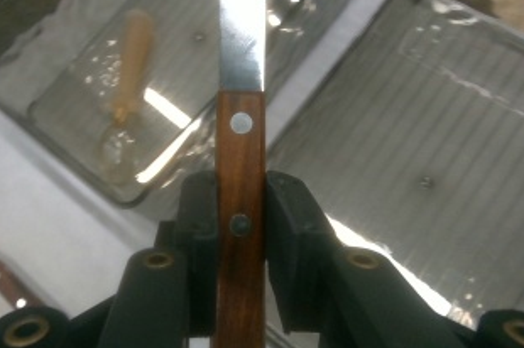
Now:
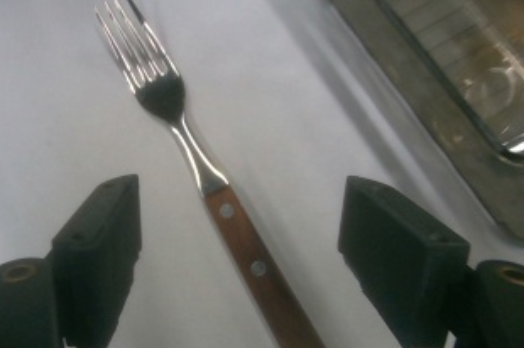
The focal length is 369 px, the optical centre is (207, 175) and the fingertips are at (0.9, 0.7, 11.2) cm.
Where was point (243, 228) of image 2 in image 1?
[8, 282]
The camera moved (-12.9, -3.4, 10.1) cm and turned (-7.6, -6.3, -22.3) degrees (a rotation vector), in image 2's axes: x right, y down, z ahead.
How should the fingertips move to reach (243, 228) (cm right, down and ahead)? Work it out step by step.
Match in image 1: (8, 282)
Lens distortion: small
Without the rotation = (8, 282) rotated by (7.6, 6.3, 22.3) degrees = (45, 158)
Disparity in x = 45 - 243 = -198 px
Pixels from centre = 45 - 207 = -162 px
Depth = (focal length * move right - pixels from centre * move ahead) / disparity = (369 * (-12.9) - (-162) * 10.1) / (-198) = (-4760.1 - (-1636.2)) / (-198) = -3123.9 / (-198) = 15.8 cm
Right of the camera = (x - centre x) * depth / focal length = (243 - 207) * 15.8 / 369 = 1.5 cm
Down from the camera = (y - centre y) * depth / focal length = (228 - 175) * 15.8 / 369 = 2.3 cm
From the fingertips = (right, down, depth) - fingertips = (1.5, 2.3, 15.8) - (0.9, 0.7, 11.2) = (0.6, 1.6, 4.6) cm
Between the fingers? no
